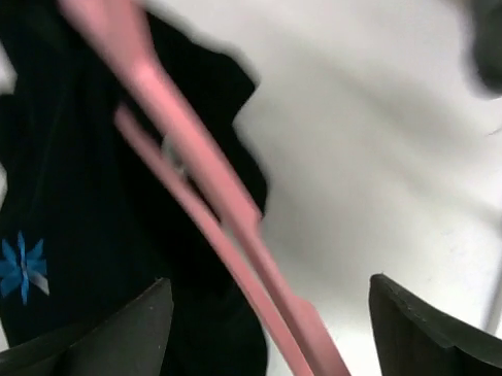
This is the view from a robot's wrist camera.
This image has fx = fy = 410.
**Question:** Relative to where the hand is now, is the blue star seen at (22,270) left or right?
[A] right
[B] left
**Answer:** B

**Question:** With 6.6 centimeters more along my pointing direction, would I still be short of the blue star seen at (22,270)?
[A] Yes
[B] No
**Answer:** A

